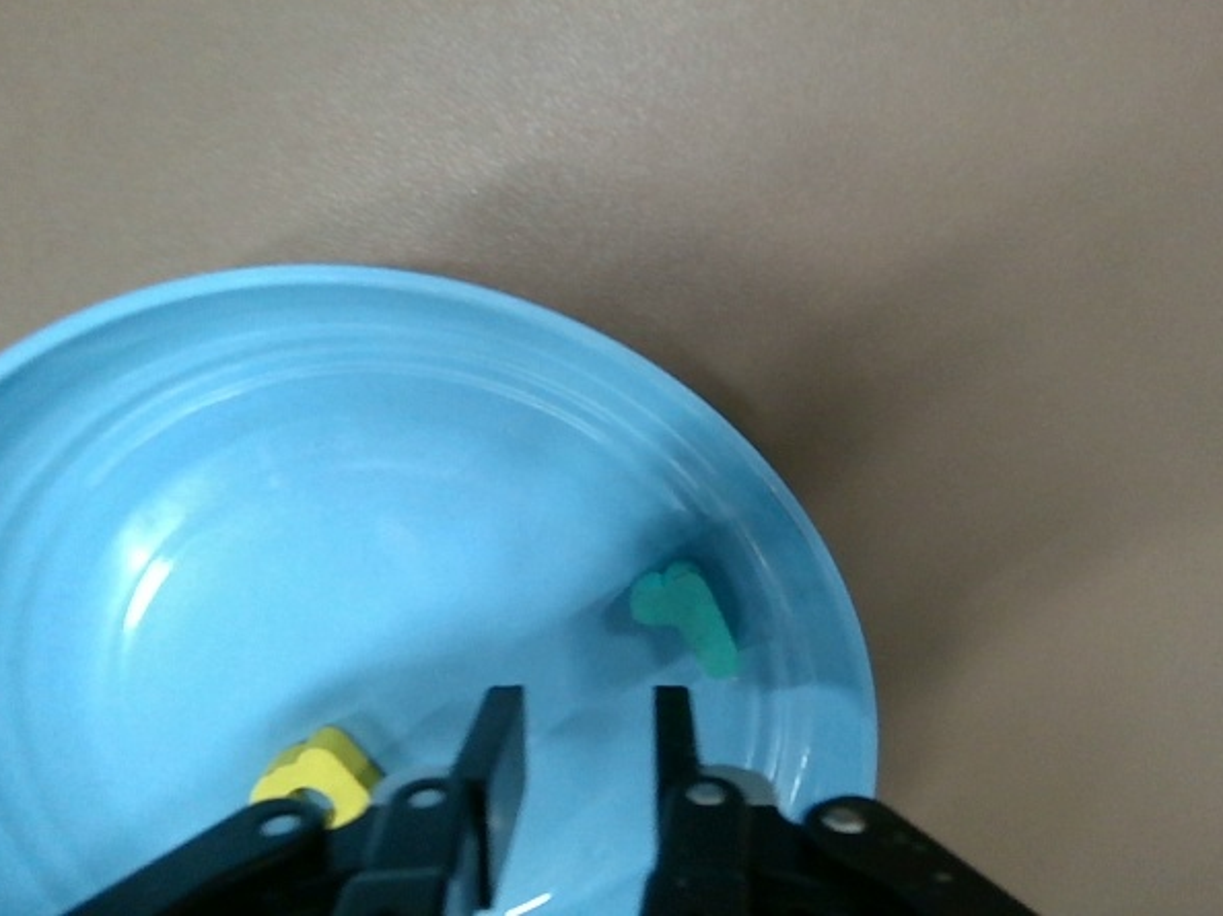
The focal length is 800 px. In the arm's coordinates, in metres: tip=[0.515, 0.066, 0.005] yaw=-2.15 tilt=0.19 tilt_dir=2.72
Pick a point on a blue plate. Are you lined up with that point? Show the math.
Blue plate: pixel (285, 503)
Going straight down, the gripper lands at: (587, 713)
Gap right in the image ≈ -0.059 m
Gap up in the image ≈ 0.049 m
Image right, in the arm's axes = (cos(yaw), sin(yaw)) = (cos(-2.15), sin(-2.15)) = (-0.547, -0.837)
Image up, in the arm's axes = (-sin(yaw), cos(yaw)) = (0.837, -0.547)
Move = gap right · image right + gap up · image up = -0.059 · (-0.547, -0.837) + 0.049 · (0.837, -0.547) = (0.073, 0.023) m
Goal = tip + move = (0.515, 0.066) + (0.073, 0.023) = (0.588, 0.089) m
Length of the move = √(0.073² + 0.023²) = 0.077 m
Lined up (within 0.02 m)? 0.077 ≥ 0.02, so no
